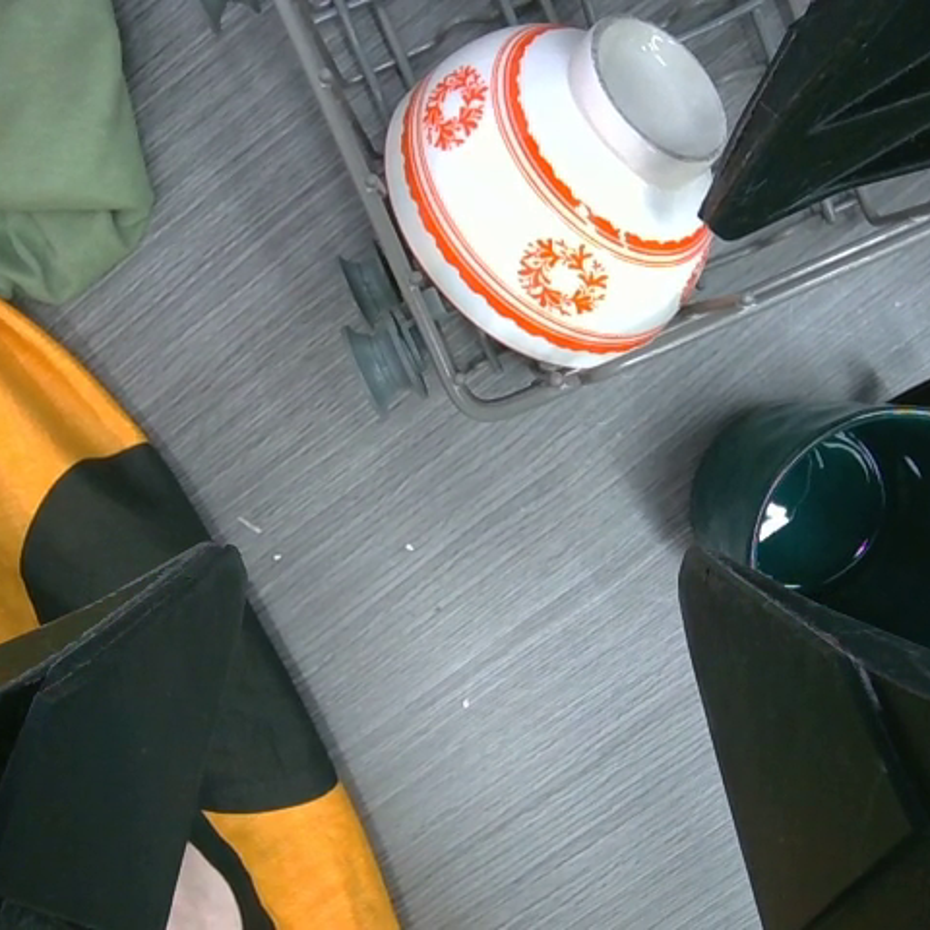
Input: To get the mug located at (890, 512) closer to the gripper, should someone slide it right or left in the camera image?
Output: left
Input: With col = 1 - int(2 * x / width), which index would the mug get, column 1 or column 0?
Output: column 0
